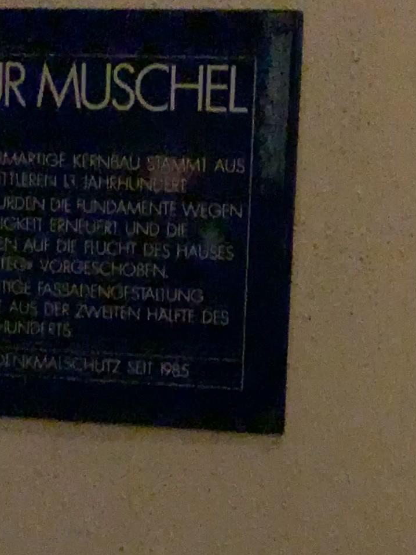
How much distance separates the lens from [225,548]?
63 centimetres

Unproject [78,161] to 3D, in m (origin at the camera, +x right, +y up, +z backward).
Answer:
(-0.09, 0.08, -0.64)

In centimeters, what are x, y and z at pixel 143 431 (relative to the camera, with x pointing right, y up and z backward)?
(-4, -11, -64)

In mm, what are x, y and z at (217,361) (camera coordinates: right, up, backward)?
(6, -57, -627)

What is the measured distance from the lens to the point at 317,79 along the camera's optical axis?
62 cm

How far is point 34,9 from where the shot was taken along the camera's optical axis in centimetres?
65

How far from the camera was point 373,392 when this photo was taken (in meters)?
0.61

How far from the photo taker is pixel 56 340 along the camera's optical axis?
651 millimetres

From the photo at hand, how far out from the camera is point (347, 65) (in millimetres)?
610

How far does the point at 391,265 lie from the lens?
606mm

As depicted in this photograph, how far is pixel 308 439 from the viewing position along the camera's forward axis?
2.03ft

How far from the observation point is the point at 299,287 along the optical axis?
621mm

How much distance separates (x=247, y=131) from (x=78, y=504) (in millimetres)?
285
